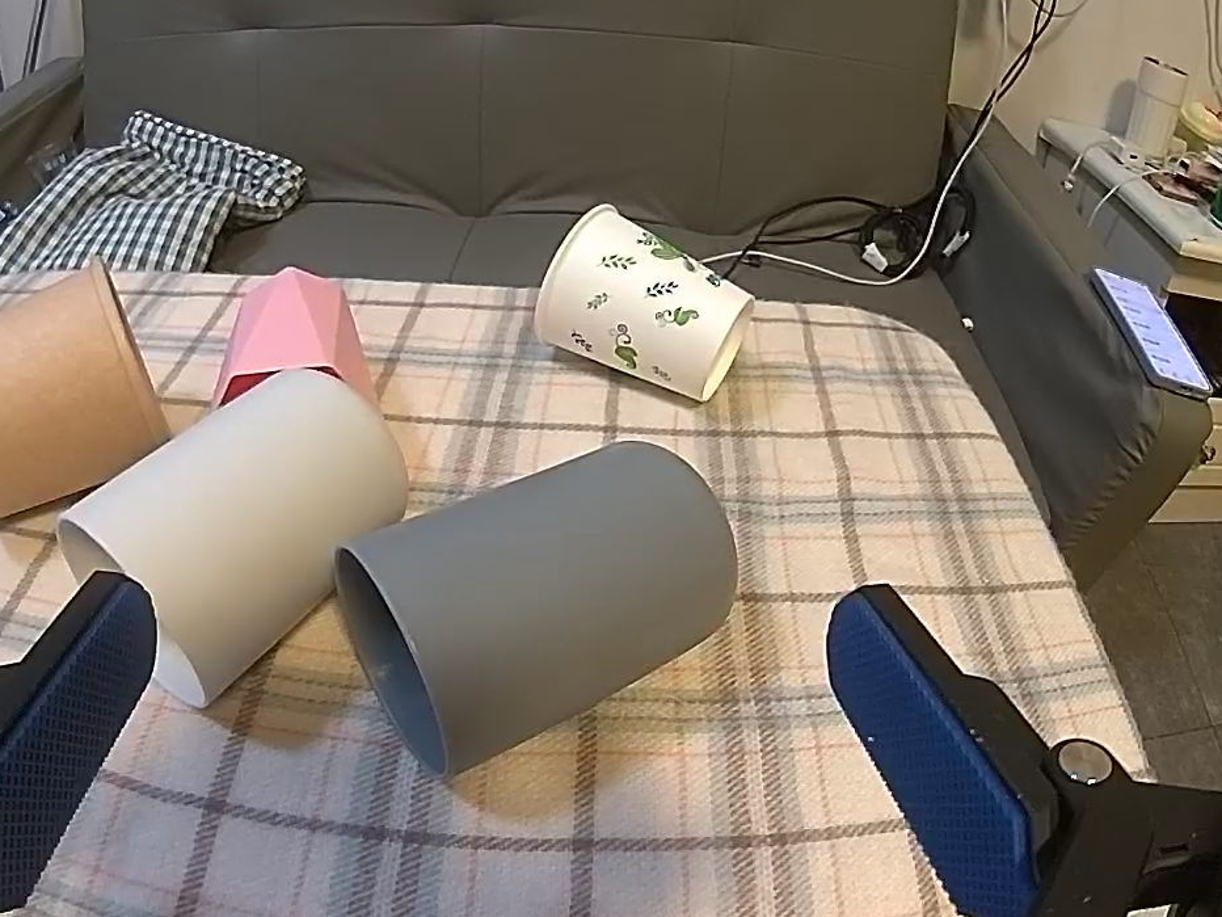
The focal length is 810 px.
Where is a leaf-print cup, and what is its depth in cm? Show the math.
Pixel: (648, 319)
Endpoints: (551, 261), (735, 353)
Size in the image = sqrt((735 - 551)^2 + (353 - 261)^2) = 206 px
True size: about 8.9 cm
Depth = focal length * true size / size in the image = 810 * 8.9 / 206 = 35.0 cm
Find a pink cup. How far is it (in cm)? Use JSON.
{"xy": [294, 345], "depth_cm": 28.7}
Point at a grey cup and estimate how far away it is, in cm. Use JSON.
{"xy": [536, 596], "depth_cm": 19.3}
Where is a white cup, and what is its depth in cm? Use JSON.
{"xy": [247, 518], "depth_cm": 21.7}
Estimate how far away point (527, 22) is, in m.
0.890
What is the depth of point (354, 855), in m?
0.188
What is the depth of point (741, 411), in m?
0.356
